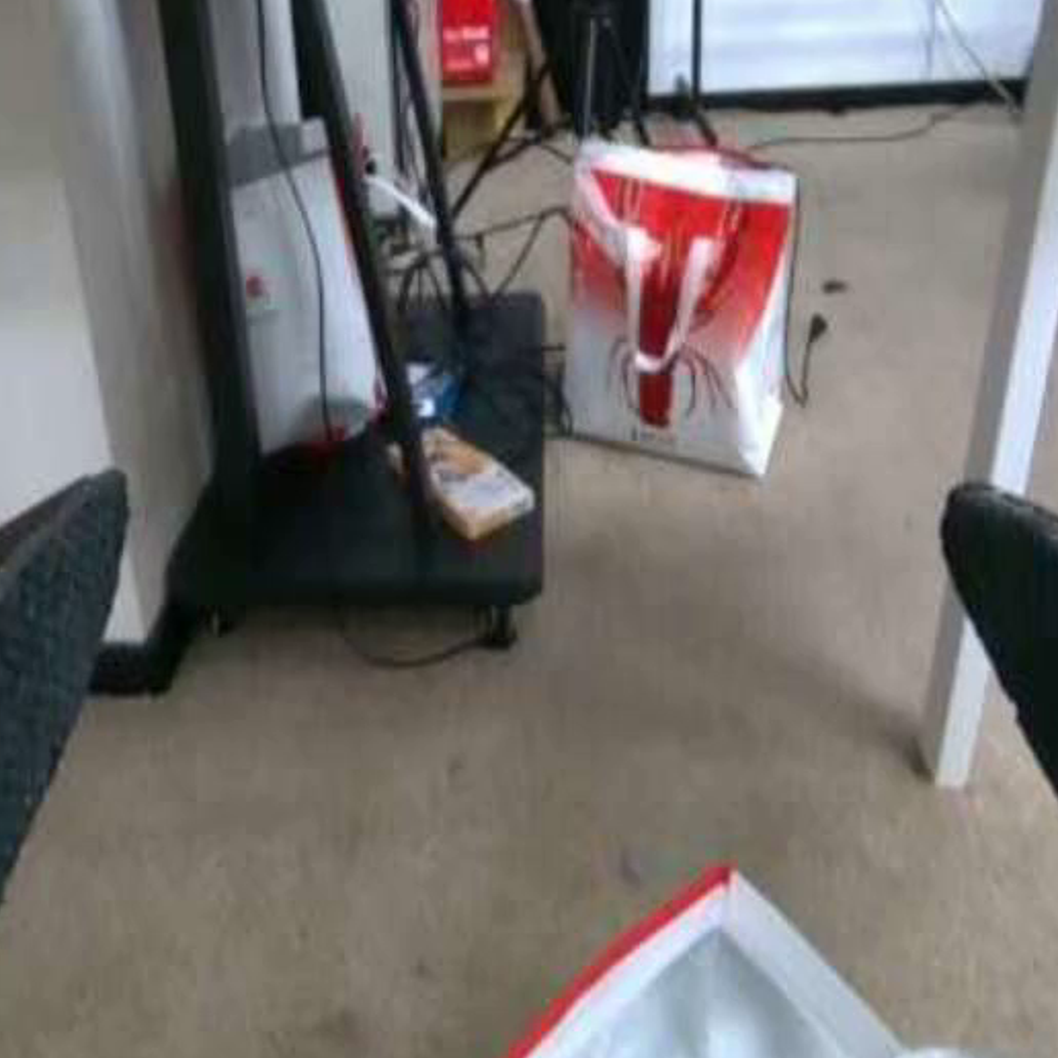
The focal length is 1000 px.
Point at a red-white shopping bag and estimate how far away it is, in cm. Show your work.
Location: (679, 228)
Endpoints: (571, 300), (784, 316)
Size in pixels = sqrt((784 - 571)**2 + (316 - 300)**2) = 214 px
True size ~ 26.9 cm
Depth = focal length * true size / size in pixels = 1000 * 26.9 / 214 = 125.7 cm
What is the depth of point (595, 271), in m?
1.293
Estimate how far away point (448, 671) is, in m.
1.040
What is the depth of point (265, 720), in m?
1.001
